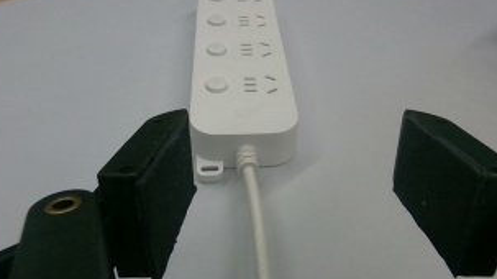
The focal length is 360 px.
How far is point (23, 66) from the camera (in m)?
0.292
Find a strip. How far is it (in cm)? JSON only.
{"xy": [243, 69], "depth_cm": 25.2}
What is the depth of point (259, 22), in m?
0.296
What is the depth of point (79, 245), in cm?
6.2
